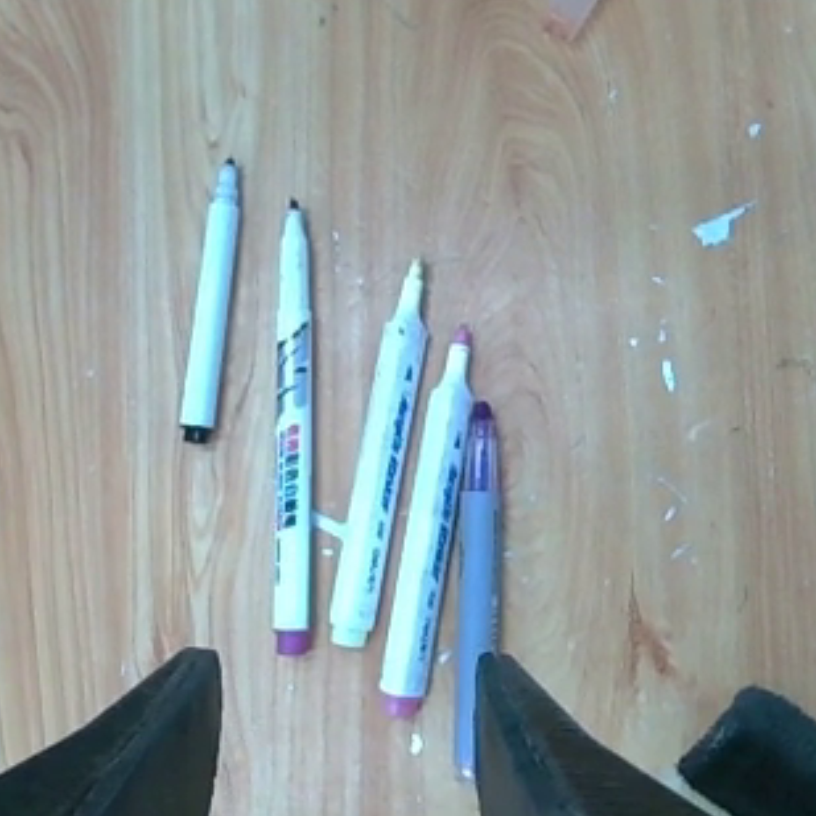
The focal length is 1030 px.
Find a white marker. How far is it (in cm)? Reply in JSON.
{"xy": [363, 558], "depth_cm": 29.1}
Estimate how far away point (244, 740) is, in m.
0.307
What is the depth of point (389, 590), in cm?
29.7
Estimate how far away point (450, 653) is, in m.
0.293
